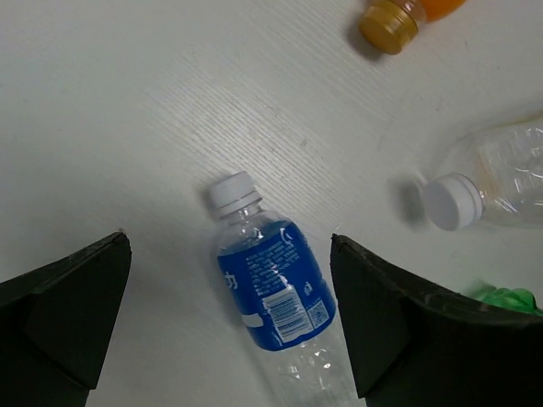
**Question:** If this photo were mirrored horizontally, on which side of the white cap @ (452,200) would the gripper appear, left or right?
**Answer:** Right.

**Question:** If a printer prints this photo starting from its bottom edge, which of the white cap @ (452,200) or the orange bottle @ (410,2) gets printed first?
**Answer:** The white cap.

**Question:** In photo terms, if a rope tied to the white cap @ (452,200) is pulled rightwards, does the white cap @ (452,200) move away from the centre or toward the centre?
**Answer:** Away from the centre.

